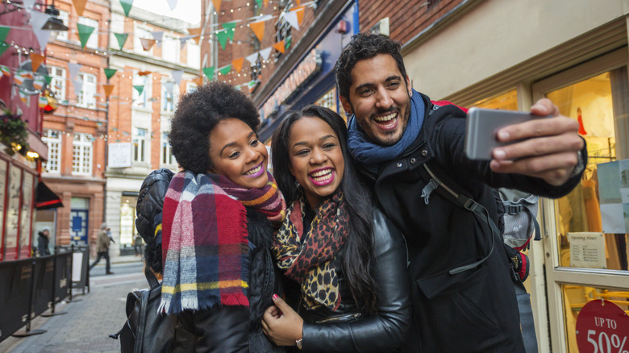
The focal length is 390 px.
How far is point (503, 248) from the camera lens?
185 cm

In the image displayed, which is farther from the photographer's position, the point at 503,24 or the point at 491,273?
the point at 503,24

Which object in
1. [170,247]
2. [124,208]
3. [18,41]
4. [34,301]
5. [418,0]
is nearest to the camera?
[170,247]

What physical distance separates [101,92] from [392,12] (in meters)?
25.4

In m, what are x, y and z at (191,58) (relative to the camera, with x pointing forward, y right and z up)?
(27.39, -8.57, 8.23)

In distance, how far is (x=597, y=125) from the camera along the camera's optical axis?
354 centimetres

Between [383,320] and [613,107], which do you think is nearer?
[383,320]

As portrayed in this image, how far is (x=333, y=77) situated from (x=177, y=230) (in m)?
6.68

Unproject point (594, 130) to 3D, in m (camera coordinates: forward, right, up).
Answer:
(3.55, 2.53, 0.41)

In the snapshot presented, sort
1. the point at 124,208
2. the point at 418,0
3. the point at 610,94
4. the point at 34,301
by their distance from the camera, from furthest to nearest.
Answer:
the point at 124,208 > the point at 34,301 > the point at 418,0 > the point at 610,94

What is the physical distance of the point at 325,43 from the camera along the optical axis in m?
8.21

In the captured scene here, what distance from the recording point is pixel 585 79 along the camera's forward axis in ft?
11.7

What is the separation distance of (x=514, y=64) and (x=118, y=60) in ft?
90.8

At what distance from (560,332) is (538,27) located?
2.84 metres

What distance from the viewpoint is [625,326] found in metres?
3.19

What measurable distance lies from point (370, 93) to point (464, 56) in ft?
10.2

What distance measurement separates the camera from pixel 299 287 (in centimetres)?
208

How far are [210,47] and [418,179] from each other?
18517mm

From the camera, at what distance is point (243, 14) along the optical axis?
14.1 m

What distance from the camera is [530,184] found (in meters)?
1.18

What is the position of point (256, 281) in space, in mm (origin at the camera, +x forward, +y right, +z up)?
(1788, -266, -479)

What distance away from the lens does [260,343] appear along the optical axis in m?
1.78

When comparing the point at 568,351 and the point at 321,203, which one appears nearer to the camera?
the point at 321,203
